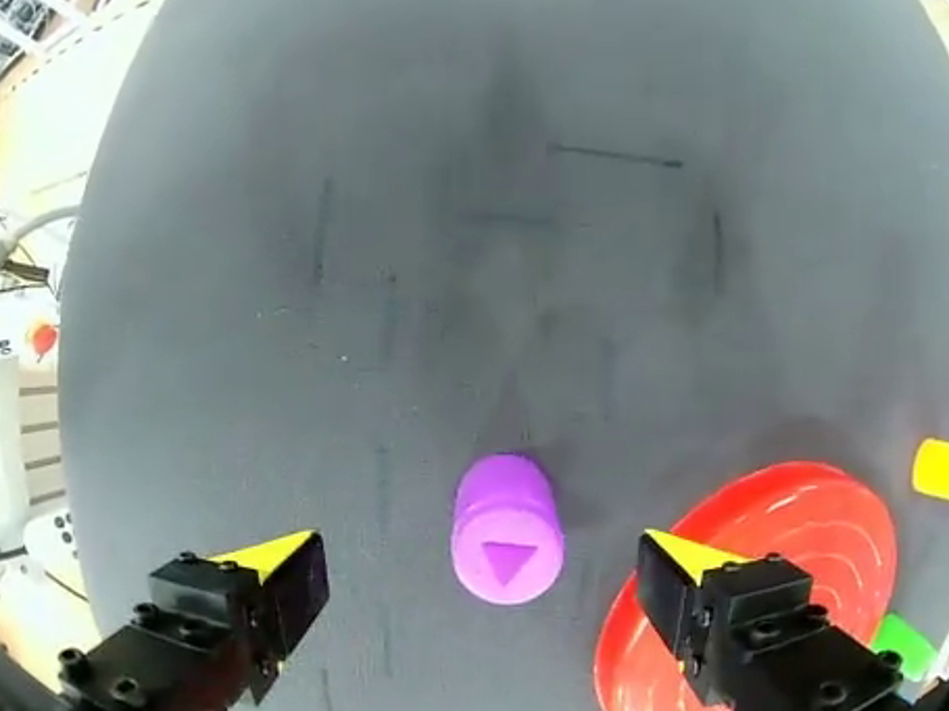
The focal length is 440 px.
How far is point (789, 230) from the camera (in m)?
0.151
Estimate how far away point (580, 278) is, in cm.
15.6
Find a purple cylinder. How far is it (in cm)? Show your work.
Pixel: (507, 528)
Endpoints: (453, 529), (560, 529)
Span in the image = 560 - 453 = 107 px
Real span ~ 2.7 cm
Depth = focal length * real span / span in the image = 440 * 2.7 / 107 = 11.1 cm
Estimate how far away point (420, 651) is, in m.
0.168
